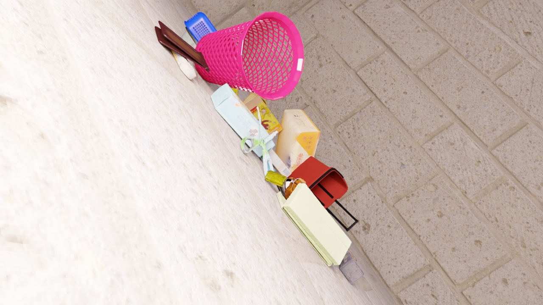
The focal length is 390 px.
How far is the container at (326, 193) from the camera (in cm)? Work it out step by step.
Edges: (298, 166), (358, 221)
True size ~ 22.6 cm
Size in pixels = sqrt((358 - 298)**2 + (221 - 166)**2) = 81 px
Distance from the camera = focal length * true size / size in pixels = 390 * 22.6 / 81 = 108.8 cm
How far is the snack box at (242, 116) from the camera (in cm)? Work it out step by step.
Edges: (216, 89), (268, 150)
True size ~ 18.4 cm
Size in pixels = sqrt((268 - 216)**2 + (150 - 89)**2) = 80 px
Distance from the camera = focal length * true size / size in pixels = 390 * 18.4 / 80 = 89.7 cm
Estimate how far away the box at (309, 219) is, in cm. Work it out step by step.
Edges: (279, 192), (338, 265)
True size ~ 19.6 cm
Size in pixels = sqrt((338 - 279)**2 + (265 - 192)**2) = 94 px
Distance from the camera = focal length * true size / size in pixels = 390 * 19.6 / 94 = 81.3 cm
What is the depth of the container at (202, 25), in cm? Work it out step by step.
Edges: (192, 15), (206, 35)
True size ~ 6.4 cm
Size in pixels = sqrt((206 - 192)**2 + (35 - 15)**2) = 24 px
Distance from the camera = focal length * true size / size in pixels = 390 * 6.4 / 24 = 104.0 cm
